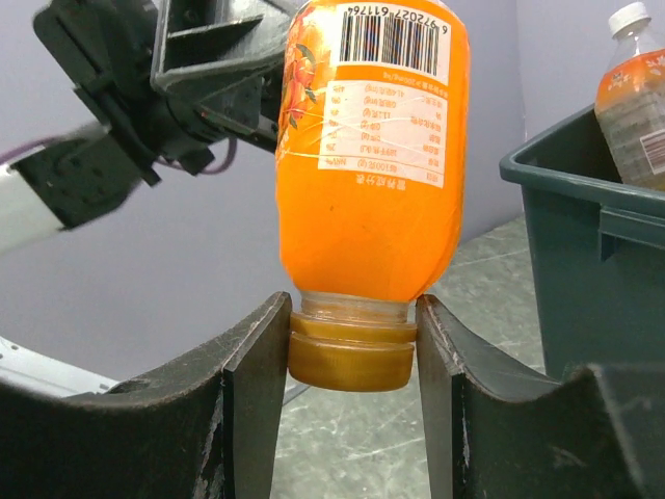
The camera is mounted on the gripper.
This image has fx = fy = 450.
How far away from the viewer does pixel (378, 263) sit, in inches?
5.2
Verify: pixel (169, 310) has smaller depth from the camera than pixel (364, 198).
No
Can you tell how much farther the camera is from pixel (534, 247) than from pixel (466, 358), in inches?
10.8
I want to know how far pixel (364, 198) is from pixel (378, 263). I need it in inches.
0.8
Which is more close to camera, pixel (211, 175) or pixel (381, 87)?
pixel (381, 87)
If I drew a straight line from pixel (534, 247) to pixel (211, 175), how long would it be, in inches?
19.7
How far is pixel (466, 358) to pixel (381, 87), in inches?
3.1
